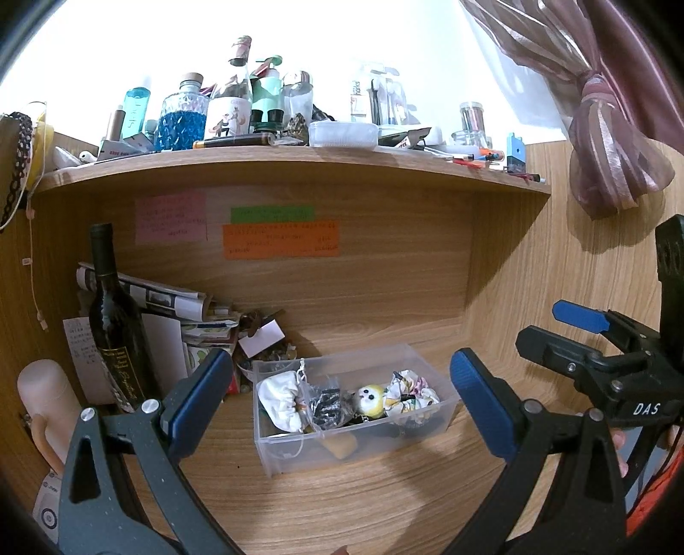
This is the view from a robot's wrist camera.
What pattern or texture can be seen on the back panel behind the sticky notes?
Wood grain
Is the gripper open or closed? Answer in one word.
Open
Is point (437, 314) more in the foreground than the white drawstring pouch at (280, 399)? Yes or no?
No.
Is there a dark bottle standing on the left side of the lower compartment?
Yes, a dark bottle stands on the left.
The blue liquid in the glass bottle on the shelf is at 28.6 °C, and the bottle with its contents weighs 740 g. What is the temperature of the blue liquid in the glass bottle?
28.6 °C
Need depth of the yellow plush toy at (371, 399) from the camera. Answer in centimeters. Reply in plain English.
30.7 cm or so.
how far away is the floral scrunchie at (413, 391) from the camera in this shot
Answer in centimeters. Reply in plain English.
The camera is 31.5 cm from the floral scrunchie at (413, 391).
